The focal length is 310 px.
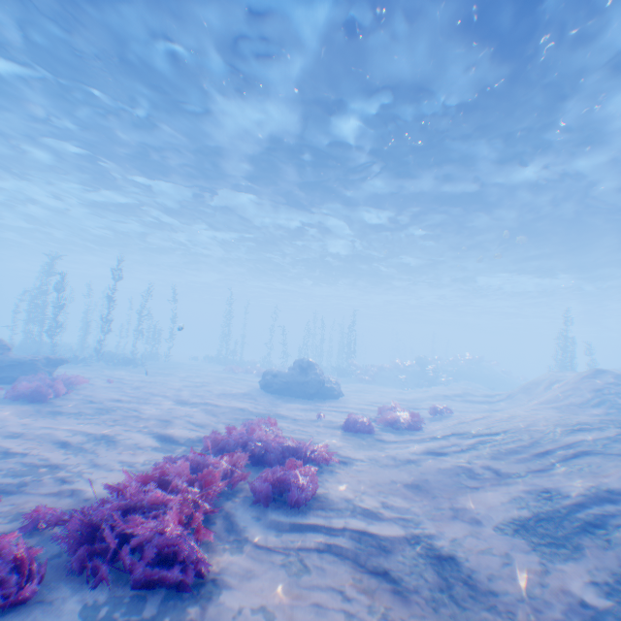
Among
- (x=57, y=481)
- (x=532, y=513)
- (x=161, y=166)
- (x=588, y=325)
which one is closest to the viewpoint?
(x=532, y=513)

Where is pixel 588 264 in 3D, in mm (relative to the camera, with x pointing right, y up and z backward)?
(24187, 4010, -27016)

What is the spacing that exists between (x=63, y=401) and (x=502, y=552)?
13067 millimetres

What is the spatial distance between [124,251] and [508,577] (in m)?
46.6

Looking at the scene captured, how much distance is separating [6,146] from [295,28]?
19650 millimetres

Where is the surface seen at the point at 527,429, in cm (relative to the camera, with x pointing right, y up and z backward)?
(571, -313, -817)

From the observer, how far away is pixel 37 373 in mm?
13742

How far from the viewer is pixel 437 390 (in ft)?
70.5

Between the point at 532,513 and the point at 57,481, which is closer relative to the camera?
the point at 532,513

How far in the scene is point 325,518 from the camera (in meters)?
5.10

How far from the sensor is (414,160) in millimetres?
15664

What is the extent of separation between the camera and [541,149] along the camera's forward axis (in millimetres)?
13953

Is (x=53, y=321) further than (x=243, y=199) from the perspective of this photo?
Yes

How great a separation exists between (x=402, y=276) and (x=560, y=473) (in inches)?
1302

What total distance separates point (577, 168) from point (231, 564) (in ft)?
66.6

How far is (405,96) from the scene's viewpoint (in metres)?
11.9

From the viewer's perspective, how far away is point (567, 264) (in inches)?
1086

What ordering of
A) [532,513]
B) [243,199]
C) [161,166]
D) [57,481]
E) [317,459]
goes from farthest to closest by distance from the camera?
1. [243,199]
2. [161,166]
3. [317,459]
4. [57,481]
5. [532,513]

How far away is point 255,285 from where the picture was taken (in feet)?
177

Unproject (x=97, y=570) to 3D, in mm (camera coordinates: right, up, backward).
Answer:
(-2296, -2798, -3348)

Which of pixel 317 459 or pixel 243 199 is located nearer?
pixel 317 459

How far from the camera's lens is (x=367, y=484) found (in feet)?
21.6

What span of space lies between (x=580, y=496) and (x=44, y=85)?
2195 centimetres
